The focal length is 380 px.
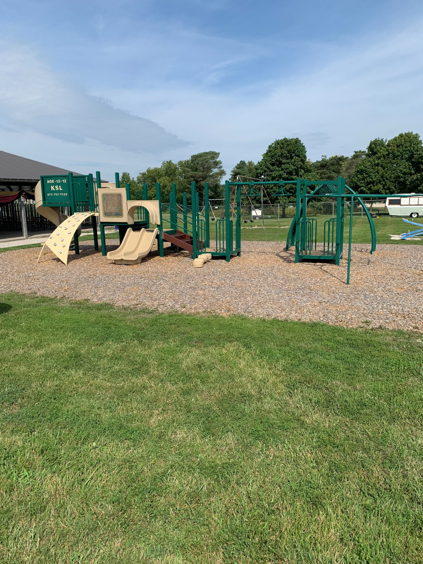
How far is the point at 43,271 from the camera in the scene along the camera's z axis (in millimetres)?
10758

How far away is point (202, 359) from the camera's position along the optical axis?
4.53 meters

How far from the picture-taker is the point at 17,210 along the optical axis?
87.2 feet

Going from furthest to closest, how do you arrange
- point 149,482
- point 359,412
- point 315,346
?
point 315,346 > point 359,412 > point 149,482

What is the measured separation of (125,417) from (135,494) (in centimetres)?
94

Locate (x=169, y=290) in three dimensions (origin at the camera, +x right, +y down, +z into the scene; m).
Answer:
(-0.90, 0.18, 8.22)

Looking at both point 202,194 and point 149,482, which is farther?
point 202,194

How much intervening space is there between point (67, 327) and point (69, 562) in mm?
4084

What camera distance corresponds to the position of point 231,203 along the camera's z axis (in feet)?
166

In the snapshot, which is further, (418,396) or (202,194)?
(202,194)

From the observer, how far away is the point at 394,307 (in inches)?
259

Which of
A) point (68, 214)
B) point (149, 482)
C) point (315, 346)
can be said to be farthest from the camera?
point (68, 214)

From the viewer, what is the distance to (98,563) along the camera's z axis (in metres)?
2.06

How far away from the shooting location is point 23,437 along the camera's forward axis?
3.10m

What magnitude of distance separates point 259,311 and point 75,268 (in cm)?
677

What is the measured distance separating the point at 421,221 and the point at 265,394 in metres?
32.0

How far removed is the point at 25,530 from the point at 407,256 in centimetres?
1255

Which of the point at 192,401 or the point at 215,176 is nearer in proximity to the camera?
the point at 192,401

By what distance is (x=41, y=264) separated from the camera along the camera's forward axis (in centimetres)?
1190

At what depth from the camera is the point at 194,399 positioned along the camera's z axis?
365cm

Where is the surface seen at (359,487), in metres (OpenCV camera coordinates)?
(0.98, 1.36, 2.52)

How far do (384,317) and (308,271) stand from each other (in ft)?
13.7

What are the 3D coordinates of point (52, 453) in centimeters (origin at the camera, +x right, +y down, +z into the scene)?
(-122, 132, 291)
